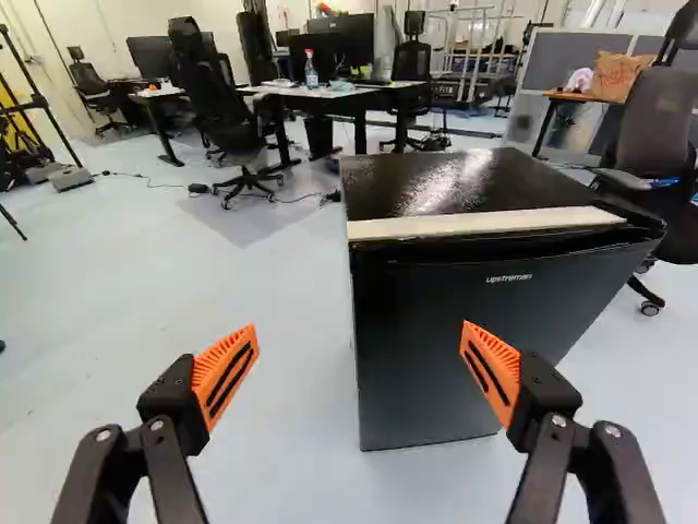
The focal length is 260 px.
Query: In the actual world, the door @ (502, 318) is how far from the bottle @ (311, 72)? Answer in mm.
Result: 2044
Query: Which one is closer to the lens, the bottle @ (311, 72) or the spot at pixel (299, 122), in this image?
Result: bottle @ (311, 72)
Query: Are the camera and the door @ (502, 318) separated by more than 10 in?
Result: Yes
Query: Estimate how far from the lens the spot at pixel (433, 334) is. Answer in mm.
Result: 455
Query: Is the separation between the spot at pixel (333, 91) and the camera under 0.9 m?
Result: No
